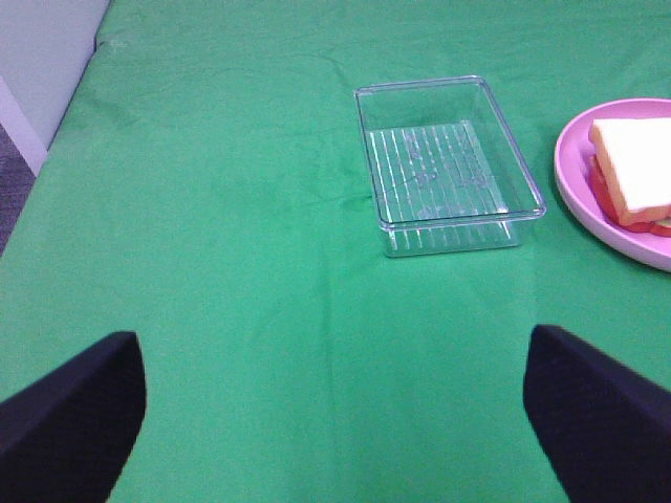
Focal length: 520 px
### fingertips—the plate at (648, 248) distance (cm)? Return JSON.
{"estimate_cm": 37.5}

